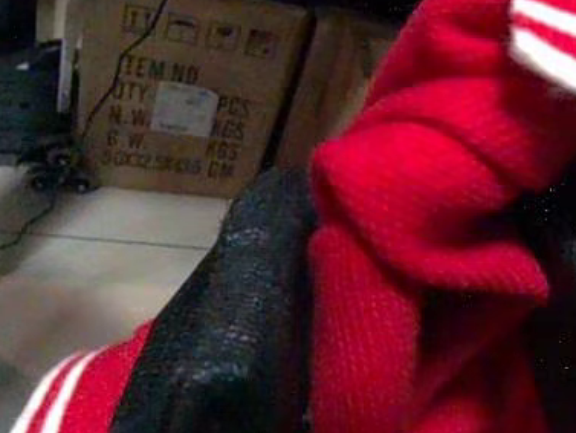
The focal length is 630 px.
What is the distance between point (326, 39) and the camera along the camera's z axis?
3.207ft

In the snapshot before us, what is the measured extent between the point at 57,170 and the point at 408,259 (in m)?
1.060

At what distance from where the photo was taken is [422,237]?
6.6 cm

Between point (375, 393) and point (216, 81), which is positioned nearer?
point (375, 393)

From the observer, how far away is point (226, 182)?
1.139 m

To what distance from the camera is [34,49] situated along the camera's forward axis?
4.042ft

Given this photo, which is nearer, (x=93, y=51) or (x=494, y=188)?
(x=494, y=188)

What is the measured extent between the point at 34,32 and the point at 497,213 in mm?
1342

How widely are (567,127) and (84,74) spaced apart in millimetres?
993

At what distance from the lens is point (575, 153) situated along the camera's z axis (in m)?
0.066

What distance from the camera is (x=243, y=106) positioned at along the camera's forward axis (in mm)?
1036

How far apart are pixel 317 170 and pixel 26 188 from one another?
3.572 ft

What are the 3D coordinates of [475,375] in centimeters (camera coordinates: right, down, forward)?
(2.6, 2.2, 8.5)

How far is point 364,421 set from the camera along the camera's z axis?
67 mm

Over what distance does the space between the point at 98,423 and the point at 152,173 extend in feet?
3.416

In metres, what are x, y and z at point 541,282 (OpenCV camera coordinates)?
(0.029, 0.008, 0.070)

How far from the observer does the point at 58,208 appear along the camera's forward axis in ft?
3.482

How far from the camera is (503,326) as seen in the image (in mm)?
74

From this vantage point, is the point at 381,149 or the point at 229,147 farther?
the point at 229,147

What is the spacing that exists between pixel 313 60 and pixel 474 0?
969 millimetres

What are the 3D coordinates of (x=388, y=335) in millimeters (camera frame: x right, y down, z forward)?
(11, 13, 67)
